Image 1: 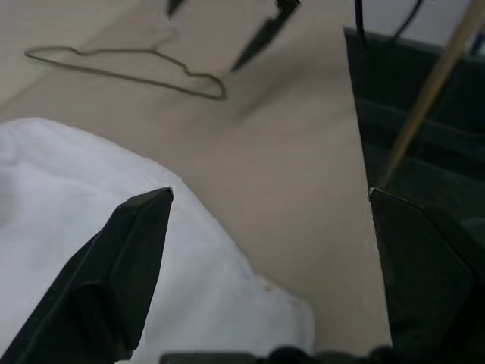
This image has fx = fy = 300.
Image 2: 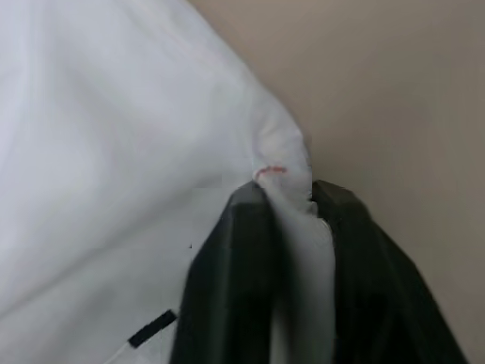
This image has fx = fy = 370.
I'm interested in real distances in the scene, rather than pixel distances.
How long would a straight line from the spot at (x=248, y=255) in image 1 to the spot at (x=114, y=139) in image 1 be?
17.7 centimetres
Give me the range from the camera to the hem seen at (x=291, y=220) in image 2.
7.5 centimetres
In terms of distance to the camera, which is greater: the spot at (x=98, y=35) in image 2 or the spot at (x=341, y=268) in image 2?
the spot at (x=98, y=35) in image 2
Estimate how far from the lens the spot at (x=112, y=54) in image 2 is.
9.6 centimetres
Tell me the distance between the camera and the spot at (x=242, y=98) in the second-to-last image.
34.2 centimetres
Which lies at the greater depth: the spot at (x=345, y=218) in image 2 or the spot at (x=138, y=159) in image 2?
the spot at (x=138, y=159) in image 2
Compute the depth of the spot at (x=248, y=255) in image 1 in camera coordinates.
20.2 centimetres
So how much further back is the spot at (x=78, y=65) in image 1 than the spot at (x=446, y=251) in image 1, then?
33.4 centimetres
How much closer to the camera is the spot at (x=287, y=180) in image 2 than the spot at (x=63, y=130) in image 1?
18.8 centimetres
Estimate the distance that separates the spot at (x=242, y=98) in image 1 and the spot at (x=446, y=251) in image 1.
30.2 centimetres
